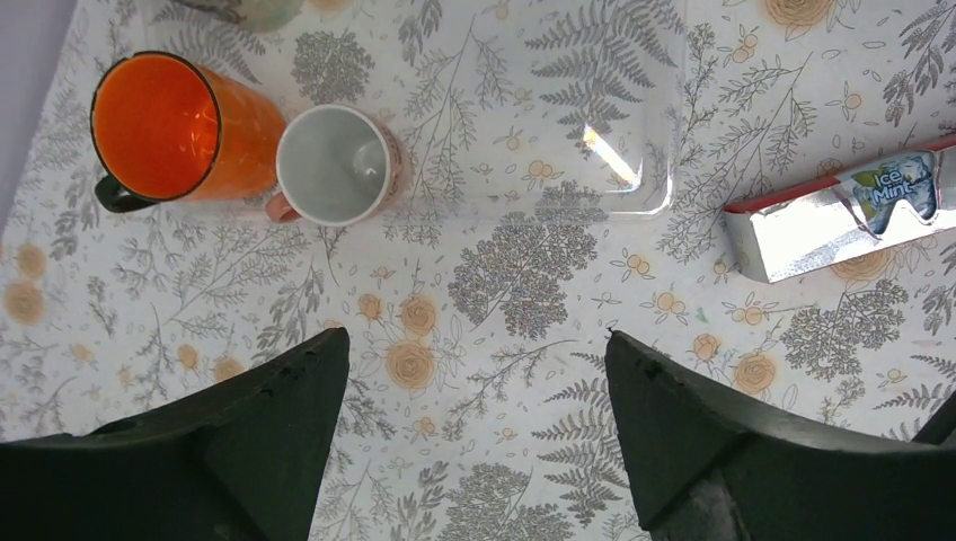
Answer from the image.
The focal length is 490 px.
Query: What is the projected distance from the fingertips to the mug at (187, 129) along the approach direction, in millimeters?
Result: 230 millimeters
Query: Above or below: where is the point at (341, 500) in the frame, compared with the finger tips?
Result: below
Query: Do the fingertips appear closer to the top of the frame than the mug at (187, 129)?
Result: no
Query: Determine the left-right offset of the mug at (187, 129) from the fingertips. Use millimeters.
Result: left: 215 millimeters
